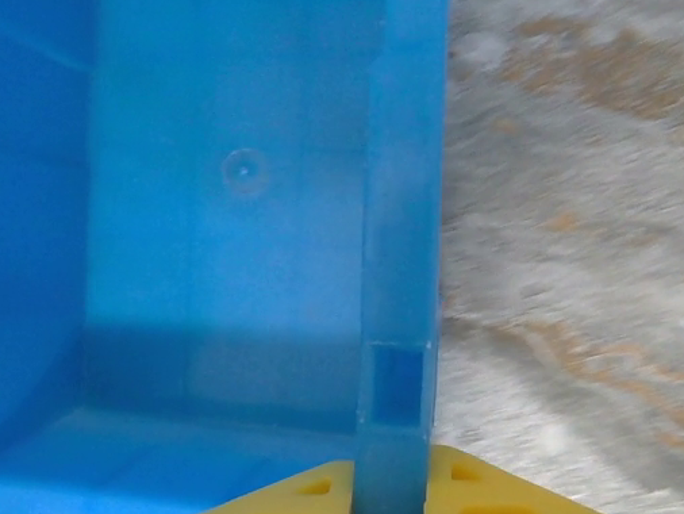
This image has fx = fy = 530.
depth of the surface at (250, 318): 0.193 m
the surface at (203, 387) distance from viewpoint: 0.196 m
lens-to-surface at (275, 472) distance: 0.161 m
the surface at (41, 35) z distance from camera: 0.185 m
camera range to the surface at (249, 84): 0.195 m
